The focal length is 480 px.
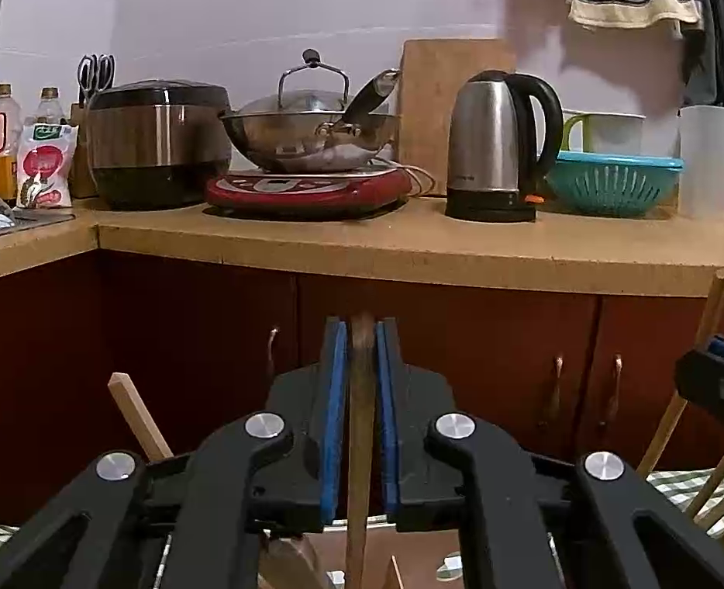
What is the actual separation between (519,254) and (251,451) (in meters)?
0.48

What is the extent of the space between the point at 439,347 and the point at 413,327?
40 mm

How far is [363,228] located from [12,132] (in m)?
0.83

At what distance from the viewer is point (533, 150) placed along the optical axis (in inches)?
26.47

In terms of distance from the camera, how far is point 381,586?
8.33 inches

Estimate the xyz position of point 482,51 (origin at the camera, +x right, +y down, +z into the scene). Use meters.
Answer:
(0.273, -0.533, 0.942)

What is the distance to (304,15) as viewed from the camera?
104.9cm

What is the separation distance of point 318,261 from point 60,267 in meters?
0.41

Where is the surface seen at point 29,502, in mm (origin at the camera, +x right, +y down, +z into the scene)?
(-498, 344, 552)

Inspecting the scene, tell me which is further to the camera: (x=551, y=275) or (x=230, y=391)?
(x=230, y=391)

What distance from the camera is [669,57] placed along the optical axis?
2.721 feet

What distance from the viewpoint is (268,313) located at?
63.2 cm

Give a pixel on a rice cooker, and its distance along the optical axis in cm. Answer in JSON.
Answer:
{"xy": [156, 140], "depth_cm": 77.6}

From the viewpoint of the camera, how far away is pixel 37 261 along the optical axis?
56.9cm

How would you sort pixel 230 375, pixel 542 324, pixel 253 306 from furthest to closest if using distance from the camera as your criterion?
pixel 230 375 > pixel 253 306 > pixel 542 324

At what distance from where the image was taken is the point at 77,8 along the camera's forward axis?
3.495 feet

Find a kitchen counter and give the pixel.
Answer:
[439, 241]

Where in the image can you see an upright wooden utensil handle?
(358, 490)

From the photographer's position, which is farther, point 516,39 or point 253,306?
point 516,39

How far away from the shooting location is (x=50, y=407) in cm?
61.4
